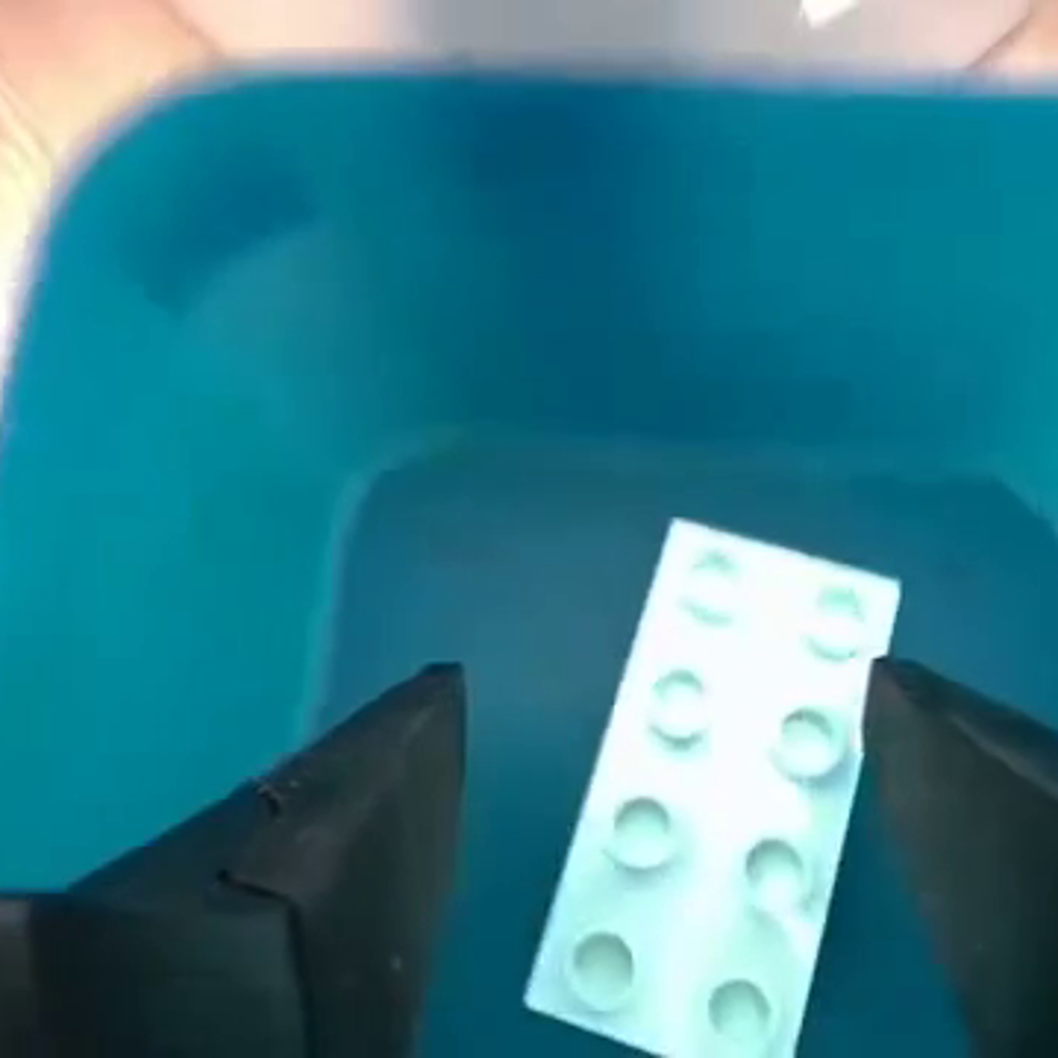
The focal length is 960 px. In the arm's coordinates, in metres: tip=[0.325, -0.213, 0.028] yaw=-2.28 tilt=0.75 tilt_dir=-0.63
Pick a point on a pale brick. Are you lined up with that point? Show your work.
Pale brick: at (721, 792)
Going straight down, the gripper lands at: (662, 722)
Offset right in the image ≈ 0.007 m
Offset up in the image ≈ -0.008 m
Image right, in the arm's axes = (cos(yaw), sin(yaw)) = (cos(-2.28), sin(-2.28)) = (-0.651, -0.759)
Image up, in the arm's axes = (-sin(yaw), cos(yaw)) = (0.759, -0.651)
Move = offset right · image right + offset up · image up = 0.007 · (-0.651, -0.759) + (-0.008) · (0.759, -0.651) = (-0.011, 0.000) m
Goal = tip + move = (0.325, -0.213) + (-0.011, 0.000) = (0.314, -0.213) m
Distance to move = √((-0.011)² + 0.000²) = 0.011 m
Lined up (within 0.02 m)? 0.011 < 0.02, so yes
